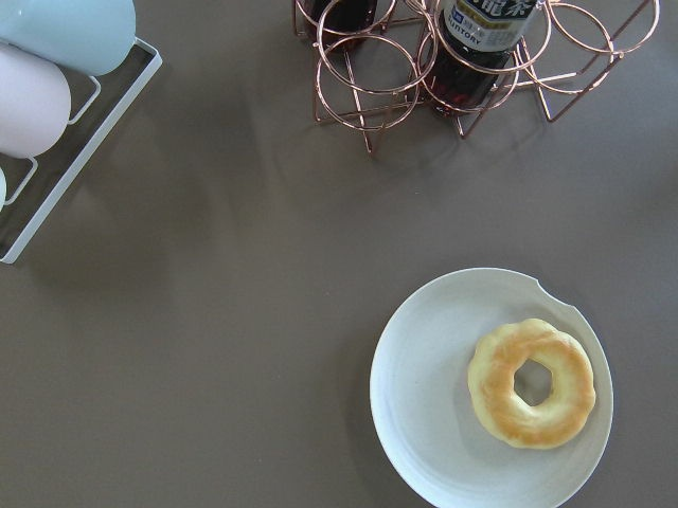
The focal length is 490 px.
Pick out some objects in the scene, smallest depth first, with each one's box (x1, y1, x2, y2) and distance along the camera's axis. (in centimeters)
1. pale pink cup: [0, 43, 71, 159], 33.8 cm
2. light blue cup: [0, 0, 136, 76], 34.6 cm
3. dark glass bottle: [426, 0, 537, 115], 36.3 cm
4. ring-shaped bread: [468, 319, 595, 449], 39.1 cm
5. white plate: [370, 268, 613, 508], 41.0 cm
6. white cup rack: [0, 38, 162, 264], 42.2 cm
7. white cup rack: [291, 0, 660, 153], 48.3 cm

